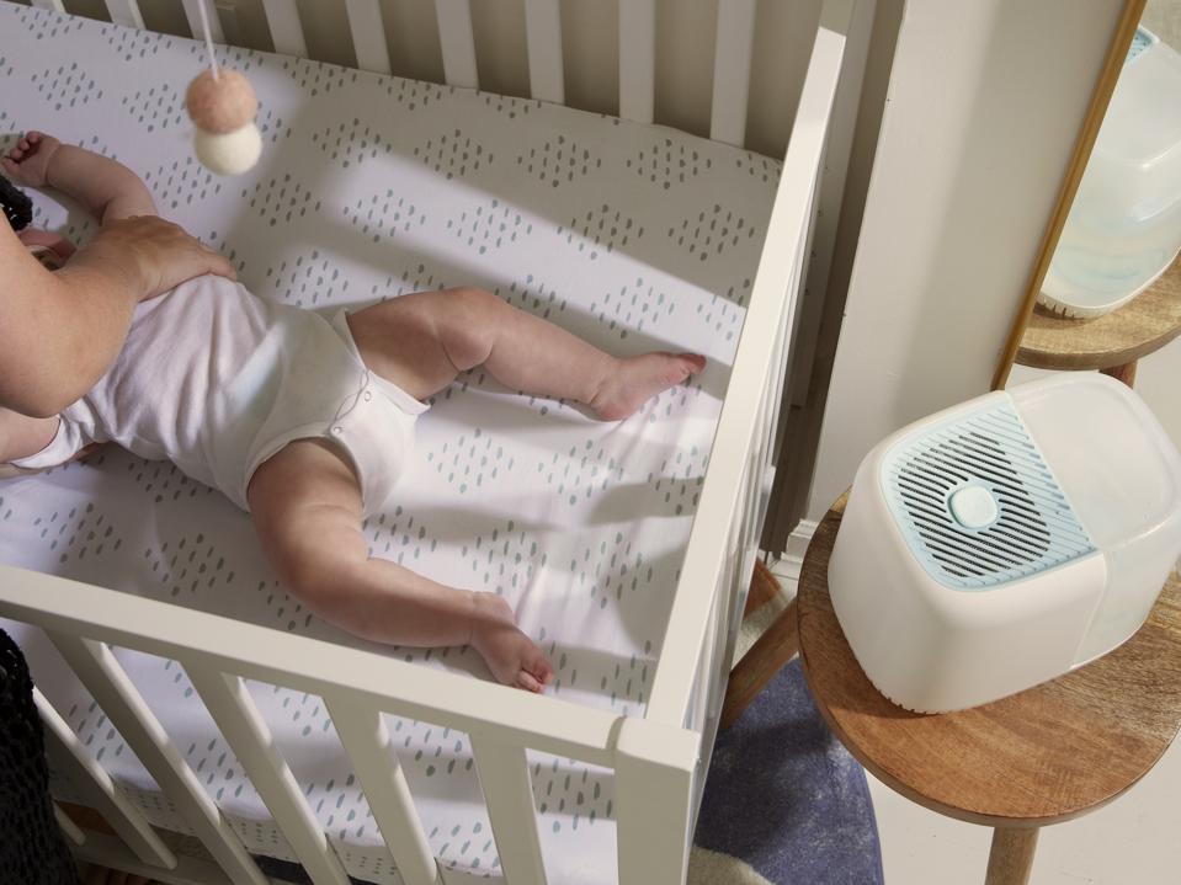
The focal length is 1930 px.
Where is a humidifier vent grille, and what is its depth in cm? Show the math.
Position in the image: (990, 478)
Endpoints: (894, 446), (1072, 559)
Size in the image = √((1072 - 894)² + (559 - 446)²) = 211 px
Physical size ≈ 15.0 cm
Depth = focal length × physical size / size in the image = 1930 × 15.0 / 211 = 137.2 cm
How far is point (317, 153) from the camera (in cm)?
171.7
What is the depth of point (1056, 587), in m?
1.34
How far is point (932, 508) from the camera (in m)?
1.38
